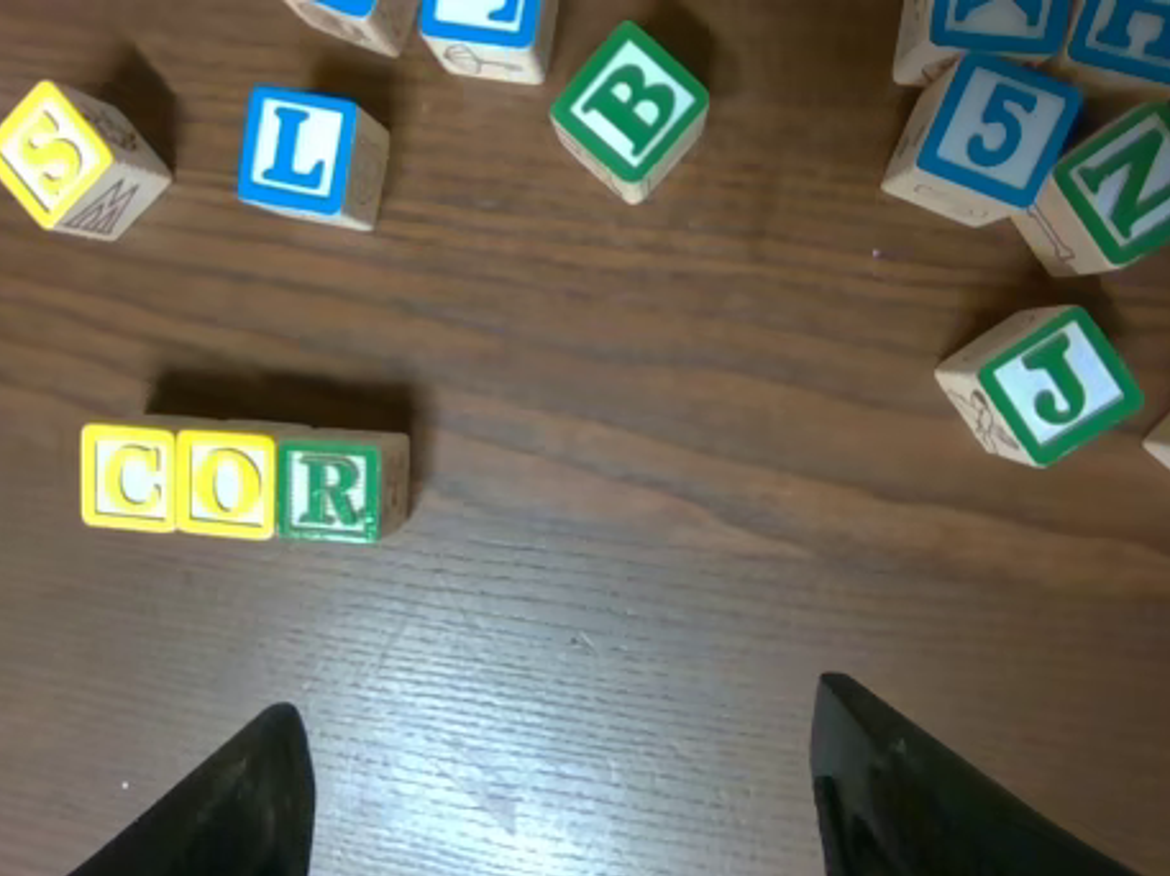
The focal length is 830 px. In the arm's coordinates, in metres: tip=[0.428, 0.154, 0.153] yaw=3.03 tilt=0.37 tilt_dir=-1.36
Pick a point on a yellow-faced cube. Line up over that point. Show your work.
Yellow-faced cube: pixel (229, 459)
Spot straight below the gripper: (604, 532)
Offset right in the picture ≈ -0.104 m
Offset up in the picture ≈ 0.024 m
Picture right, in the arm's axes = (cos(yaw), sin(yaw)) = (cos(3.03), sin(3.03)) = (-0.994, 0.111)
Picture up, in the arm's axes = (-sin(yaw), cos(yaw)) = (-0.111, -0.994)
Move = offset right × picture right + offset up × picture up = -0.104 × (-0.994, 0.111) + 0.024 × (-0.111, -0.994) = (0.101, -0.035) m
Target = tip + move = (0.428, 0.154) + (0.101, -0.035) = (0.529, 0.119) m
Length of the move = √(0.101² + (-0.035)²) = 0.107 m
Lined up to begin with (within 0.02 m)? 0.107 ≥ 0.02, so no
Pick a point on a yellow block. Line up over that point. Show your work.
Yellow block: pixel (47, 154)
Spot straight below the gripper: (604, 532)
Offset right in the picture ≈ -0.153 m
Offset up in the picture ≈ 0.109 m
Picture right, in the arm's axes = (cos(yaw), sin(yaw)) = (cos(3.03), sin(3.03)) = (-0.994, 0.111)
Picture up, in the arm's axes = (-sin(yaw), cos(yaw)) = (-0.111, -0.994)
Move = offset right × picture right + offset up × picture up = -0.153 × (-0.994, 0.111) + 0.109 × (-0.111, -0.994) = (0.140, -0.125) m
Target = tip + move = (0.428, 0.154) + (0.140, -0.125) = (0.568, 0.029) m
Length of the move = √(0.140² + (-0.125)²) = 0.188 m
Lined up to begin with (within 0.02 m)? 0.188 ≥ 0.02, so no
